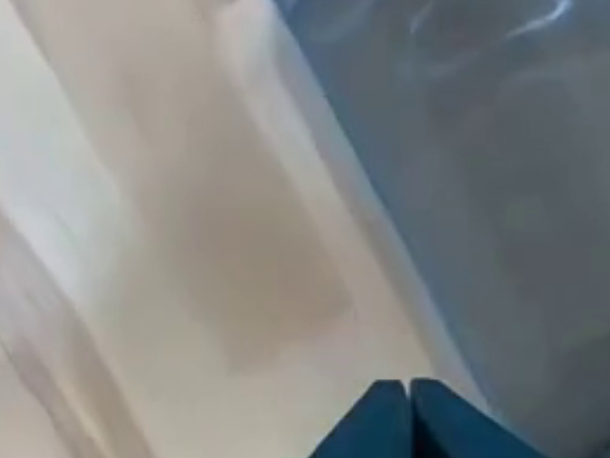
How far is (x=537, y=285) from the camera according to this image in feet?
0.779

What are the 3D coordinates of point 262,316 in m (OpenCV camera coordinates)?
(-0.013, 0.027, 0.232)

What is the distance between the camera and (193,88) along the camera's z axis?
228 millimetres

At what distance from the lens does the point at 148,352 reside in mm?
229

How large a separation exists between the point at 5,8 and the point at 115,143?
46mm

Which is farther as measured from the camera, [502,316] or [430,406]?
[502,316]

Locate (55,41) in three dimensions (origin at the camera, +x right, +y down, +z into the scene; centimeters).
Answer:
(-6.9, -5.2, 22.4)

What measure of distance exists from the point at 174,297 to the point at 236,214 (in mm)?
30

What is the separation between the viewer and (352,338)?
235 millimetres

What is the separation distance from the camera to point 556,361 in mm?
239

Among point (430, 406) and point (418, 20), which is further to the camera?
point (418, 20)

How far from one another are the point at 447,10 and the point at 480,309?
0.091 meters

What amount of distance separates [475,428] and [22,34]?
18.5 centimetres

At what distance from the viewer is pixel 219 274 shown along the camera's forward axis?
23.0 cm

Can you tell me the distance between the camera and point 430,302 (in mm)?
237

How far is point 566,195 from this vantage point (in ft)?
0.774

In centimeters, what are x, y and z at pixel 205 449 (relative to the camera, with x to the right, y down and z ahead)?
(-3.0, 6.7, 23.1)

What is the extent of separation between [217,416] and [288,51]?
0.110 metres

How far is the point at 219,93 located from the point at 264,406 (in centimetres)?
9.4

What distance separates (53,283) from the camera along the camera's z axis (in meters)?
0.225
